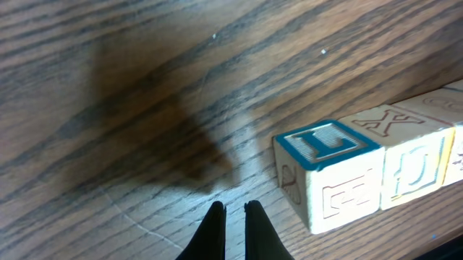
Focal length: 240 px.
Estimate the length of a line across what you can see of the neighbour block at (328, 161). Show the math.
True size ≈ 4.1 cm
Endpoints: (317, 123), (348, 222)
Size in pixels = √((348 − 317)² + (222 − 123)²) = 104 px
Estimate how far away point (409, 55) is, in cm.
10.4
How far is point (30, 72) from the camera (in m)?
0.072
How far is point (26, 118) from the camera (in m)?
0.076
